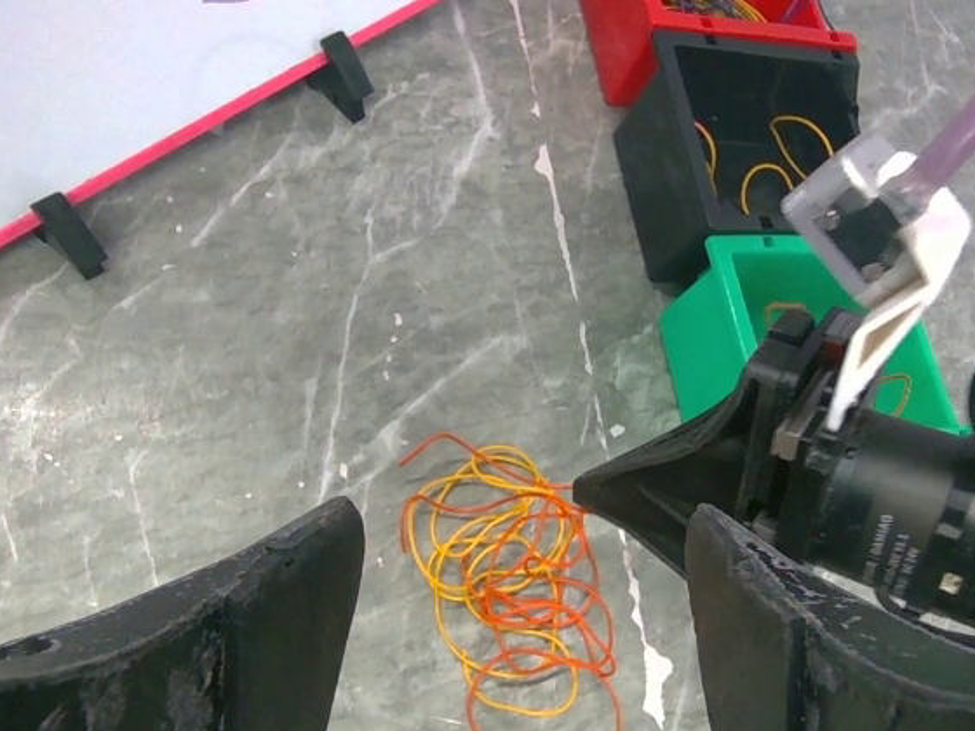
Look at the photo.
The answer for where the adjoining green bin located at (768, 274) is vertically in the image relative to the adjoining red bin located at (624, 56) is down.
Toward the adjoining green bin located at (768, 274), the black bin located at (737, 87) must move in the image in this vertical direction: down.
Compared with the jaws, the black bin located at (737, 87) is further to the right in the image.
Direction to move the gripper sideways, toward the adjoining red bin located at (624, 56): right.
